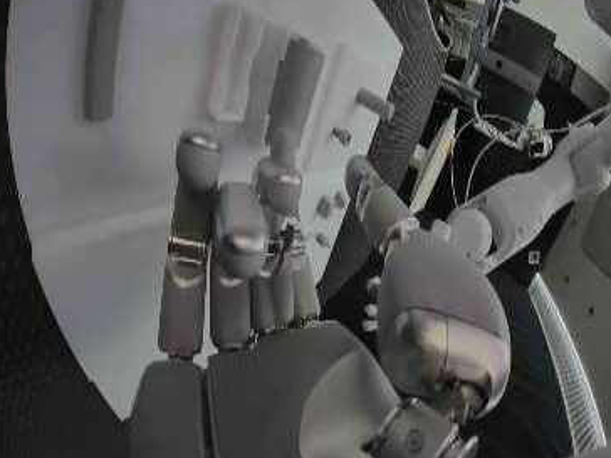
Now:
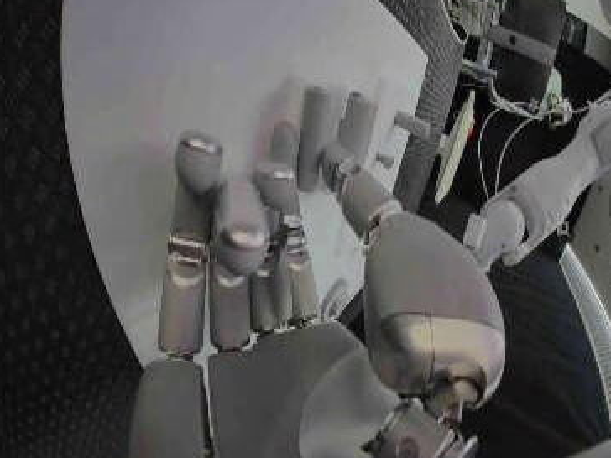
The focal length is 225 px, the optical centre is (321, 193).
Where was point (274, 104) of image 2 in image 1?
[207, 30]
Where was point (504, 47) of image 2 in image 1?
[490, 70]
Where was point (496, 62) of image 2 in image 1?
[480, 84]
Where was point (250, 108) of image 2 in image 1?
[180, 27]
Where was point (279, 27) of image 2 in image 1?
out of view
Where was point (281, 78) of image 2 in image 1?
[217, 4]
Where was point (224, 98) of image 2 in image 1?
[153, 9]
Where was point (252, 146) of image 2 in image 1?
[179, 69]
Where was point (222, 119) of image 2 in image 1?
[148, 31]
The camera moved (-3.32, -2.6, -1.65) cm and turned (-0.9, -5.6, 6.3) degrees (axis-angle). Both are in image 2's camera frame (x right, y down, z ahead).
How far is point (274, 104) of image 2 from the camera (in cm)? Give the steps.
Match in image 1: (207, 30)
Lens distortion: too large to triangulate
Depth by eye: about 12.4 cm
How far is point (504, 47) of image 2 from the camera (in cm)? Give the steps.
Match in image 1: (490, 70)
Lens distortion: too large to triangulate
Depth by eye: about 80.0 cm
